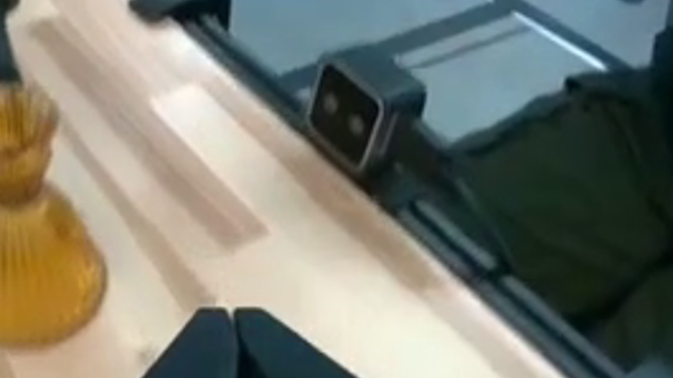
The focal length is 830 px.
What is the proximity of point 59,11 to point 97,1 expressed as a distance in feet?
0.091

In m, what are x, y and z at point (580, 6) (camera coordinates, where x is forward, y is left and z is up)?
(2.468, -0.650, 0.503)

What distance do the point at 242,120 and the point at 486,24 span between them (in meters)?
1.997

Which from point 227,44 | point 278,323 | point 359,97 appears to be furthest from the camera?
point 227,44

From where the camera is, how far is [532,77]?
2211mm

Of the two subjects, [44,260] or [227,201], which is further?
[227,201]

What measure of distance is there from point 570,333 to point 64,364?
8.66 inches

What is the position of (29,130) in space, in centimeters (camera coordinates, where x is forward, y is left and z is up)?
(31.0, 12.1, 2.3)

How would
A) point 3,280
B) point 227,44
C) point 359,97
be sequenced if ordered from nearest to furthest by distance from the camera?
point 3,280 < point 359,97 < point 227,44

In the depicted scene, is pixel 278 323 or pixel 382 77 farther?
pixel 382 77

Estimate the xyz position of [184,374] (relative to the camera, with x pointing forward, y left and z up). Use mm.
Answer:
(82, 16, -19)

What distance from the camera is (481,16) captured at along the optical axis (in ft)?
7.853

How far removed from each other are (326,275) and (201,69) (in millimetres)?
173

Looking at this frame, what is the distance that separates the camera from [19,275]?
0.324 m

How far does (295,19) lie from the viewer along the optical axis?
2.267m

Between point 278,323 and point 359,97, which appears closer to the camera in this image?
point 278,323

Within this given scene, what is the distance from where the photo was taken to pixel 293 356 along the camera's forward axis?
3.54 inches

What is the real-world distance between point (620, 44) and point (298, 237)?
2.108 m

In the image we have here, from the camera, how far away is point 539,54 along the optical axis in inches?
90.43

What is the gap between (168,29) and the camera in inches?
20.79

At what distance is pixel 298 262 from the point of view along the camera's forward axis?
0.396 m

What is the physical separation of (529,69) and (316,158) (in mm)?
1863

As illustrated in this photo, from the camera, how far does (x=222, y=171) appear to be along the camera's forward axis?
0.435 meters
